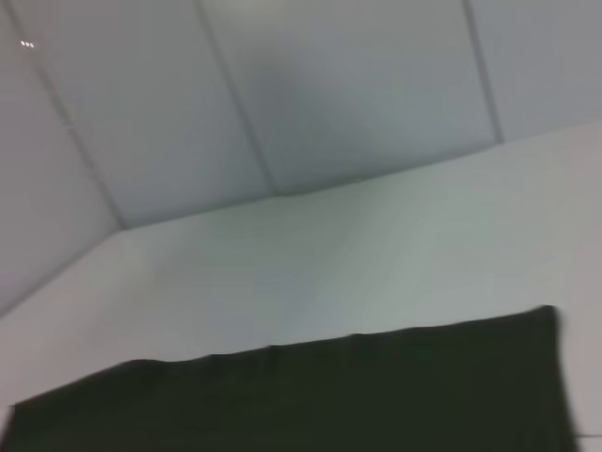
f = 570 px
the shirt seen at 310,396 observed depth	18 in
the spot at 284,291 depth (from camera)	26 in
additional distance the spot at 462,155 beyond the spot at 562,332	18 in
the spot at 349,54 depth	34 in
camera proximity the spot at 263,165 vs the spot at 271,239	the spot at 271,239
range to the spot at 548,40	31 in
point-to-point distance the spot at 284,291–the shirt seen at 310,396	8 in
